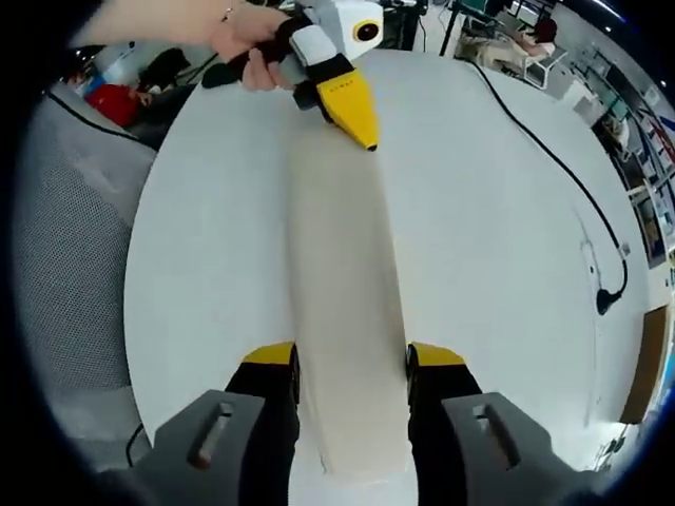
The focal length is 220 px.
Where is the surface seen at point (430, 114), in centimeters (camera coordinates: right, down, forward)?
(10.3, -16.6, 23.3)

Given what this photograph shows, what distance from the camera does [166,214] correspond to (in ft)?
0.596

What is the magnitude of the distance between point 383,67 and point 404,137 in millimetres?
188

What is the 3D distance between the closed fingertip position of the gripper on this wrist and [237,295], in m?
0.104

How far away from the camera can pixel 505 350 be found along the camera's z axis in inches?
5.55

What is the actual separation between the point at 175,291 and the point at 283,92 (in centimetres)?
28.0

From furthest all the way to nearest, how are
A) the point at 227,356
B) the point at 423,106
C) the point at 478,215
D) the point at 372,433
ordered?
the point at 423,106 → the point at 478,215 → the point at 227,356 → the point at 372,433

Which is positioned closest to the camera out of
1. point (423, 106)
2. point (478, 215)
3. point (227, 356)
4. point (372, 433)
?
point (372, 433)

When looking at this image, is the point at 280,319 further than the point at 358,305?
Yes

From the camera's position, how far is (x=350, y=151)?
4.79 inches

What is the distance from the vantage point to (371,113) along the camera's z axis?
113 millimetres

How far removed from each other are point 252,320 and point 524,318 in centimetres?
23.4

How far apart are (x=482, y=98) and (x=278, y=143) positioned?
1.095 feet

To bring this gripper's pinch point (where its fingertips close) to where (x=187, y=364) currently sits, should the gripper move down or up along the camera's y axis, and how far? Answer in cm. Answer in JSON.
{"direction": "down", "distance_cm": 4.7}

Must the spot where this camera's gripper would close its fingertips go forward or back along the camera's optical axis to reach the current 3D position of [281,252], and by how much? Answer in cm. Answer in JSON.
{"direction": "forward", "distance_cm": 4.1}

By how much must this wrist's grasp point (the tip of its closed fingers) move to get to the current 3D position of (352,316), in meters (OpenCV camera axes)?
(-0.010, -0.021, -0.025)

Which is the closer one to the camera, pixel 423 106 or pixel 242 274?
pixel 242 274

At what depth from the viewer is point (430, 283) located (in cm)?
16.2

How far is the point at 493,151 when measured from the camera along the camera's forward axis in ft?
0.709

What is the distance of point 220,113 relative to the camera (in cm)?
23.7

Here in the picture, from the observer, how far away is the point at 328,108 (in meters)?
0.111

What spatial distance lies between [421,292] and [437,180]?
0.108m

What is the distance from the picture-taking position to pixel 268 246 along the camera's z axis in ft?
0.559

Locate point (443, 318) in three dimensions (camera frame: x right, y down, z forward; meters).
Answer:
(0.071, 0.055, 0.152)

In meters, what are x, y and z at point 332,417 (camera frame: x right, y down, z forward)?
(-0.009, 0.090, 0.091)

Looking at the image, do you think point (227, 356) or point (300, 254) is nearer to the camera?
point (300, 254)

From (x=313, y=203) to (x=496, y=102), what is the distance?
15.20 inches
